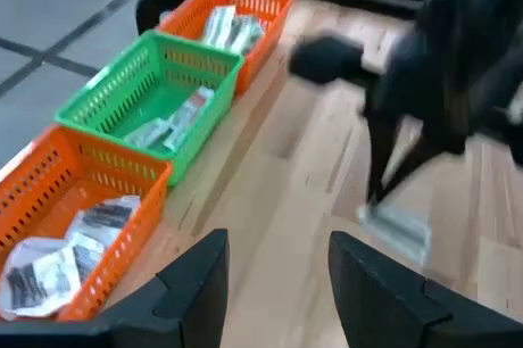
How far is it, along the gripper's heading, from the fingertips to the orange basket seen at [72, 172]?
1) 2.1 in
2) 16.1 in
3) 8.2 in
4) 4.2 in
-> 3
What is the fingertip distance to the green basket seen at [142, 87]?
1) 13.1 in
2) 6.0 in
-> 1
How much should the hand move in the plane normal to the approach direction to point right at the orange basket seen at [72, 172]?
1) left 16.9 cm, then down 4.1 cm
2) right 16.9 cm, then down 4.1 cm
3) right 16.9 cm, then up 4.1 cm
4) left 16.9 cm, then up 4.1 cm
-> 1
